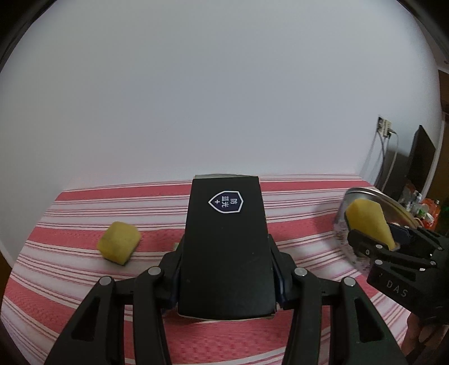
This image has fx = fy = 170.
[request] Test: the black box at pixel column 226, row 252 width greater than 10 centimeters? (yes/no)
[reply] No
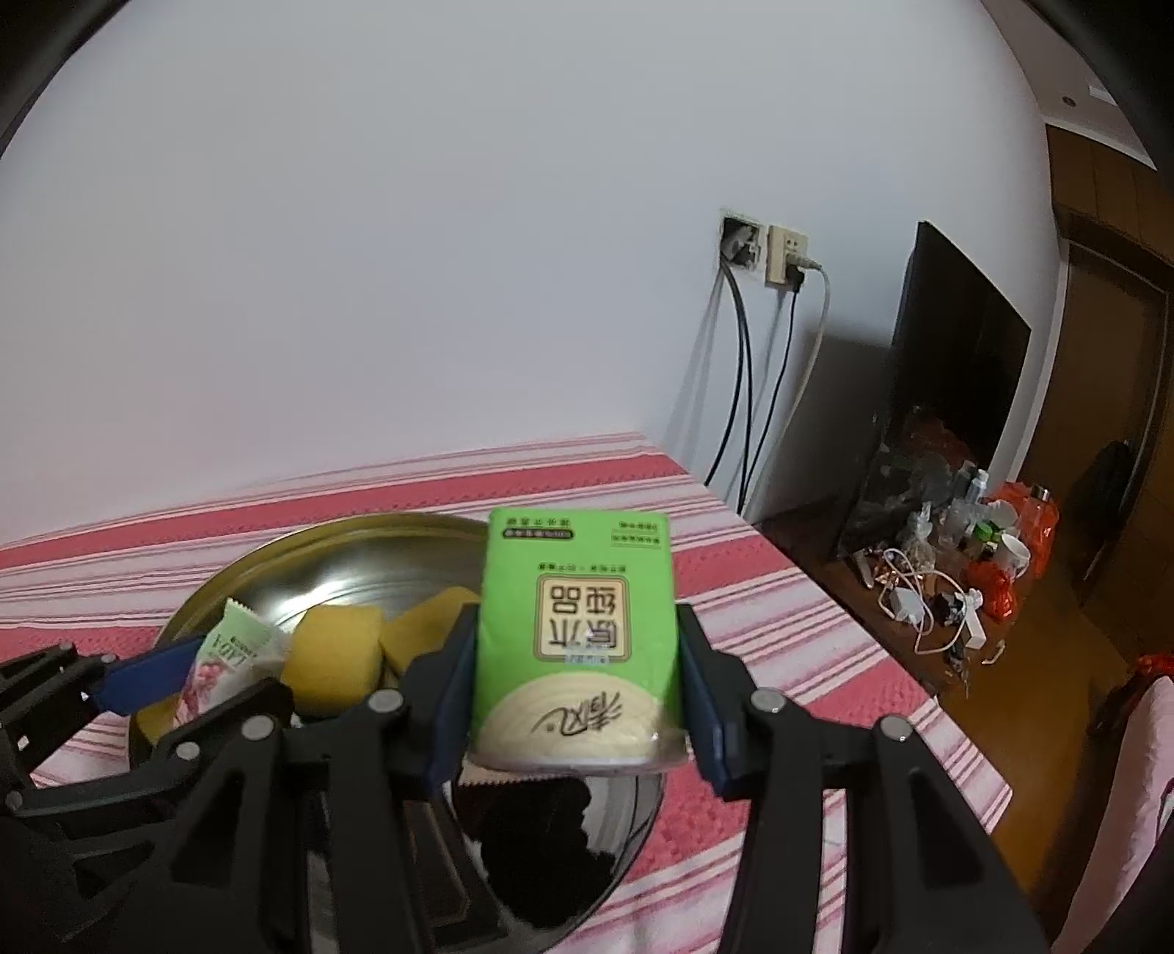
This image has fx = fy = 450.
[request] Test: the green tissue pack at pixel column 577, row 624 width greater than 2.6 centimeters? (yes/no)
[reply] Yes
